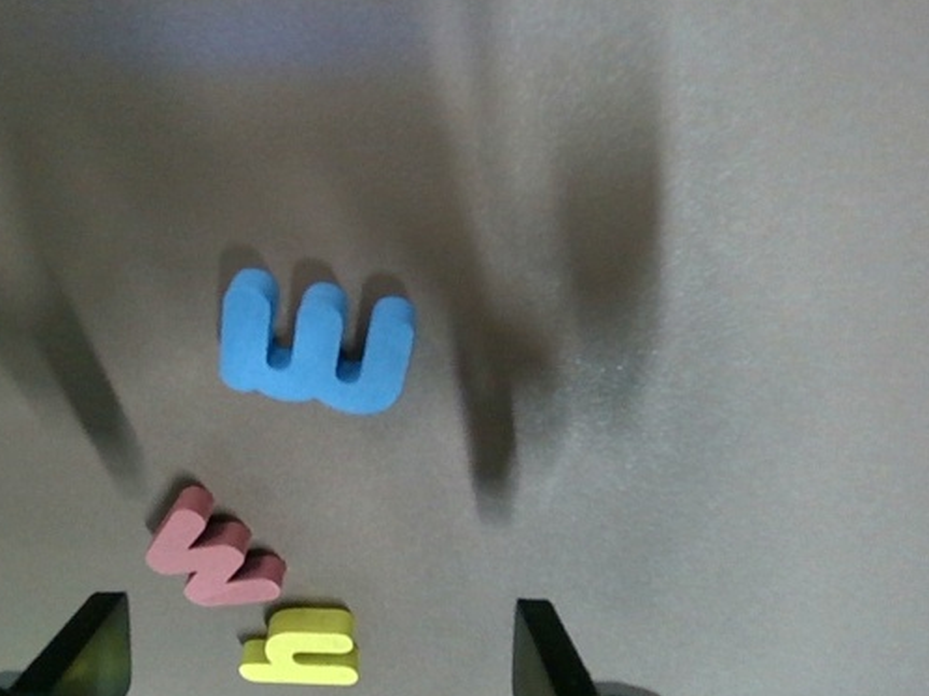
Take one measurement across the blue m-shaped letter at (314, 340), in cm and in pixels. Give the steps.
Physical span ≈ 2.4 cm
Opposite edges: (303, 400), (326, 283)
Apparent span = √((326 − 303)² + (400 − 283)²) = 119 px
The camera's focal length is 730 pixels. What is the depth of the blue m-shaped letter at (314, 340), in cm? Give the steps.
Depth = focal length × physical span / apparent span = 730 × 2.4 / 119 = 14.7 cm
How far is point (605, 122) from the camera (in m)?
0.118
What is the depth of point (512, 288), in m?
0.136
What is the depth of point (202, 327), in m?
0.147
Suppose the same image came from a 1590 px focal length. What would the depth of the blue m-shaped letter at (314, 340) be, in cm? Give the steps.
Depth = focal length × physical span / apparent span = 1590 × 2.4 / 119 = 32.1 cm
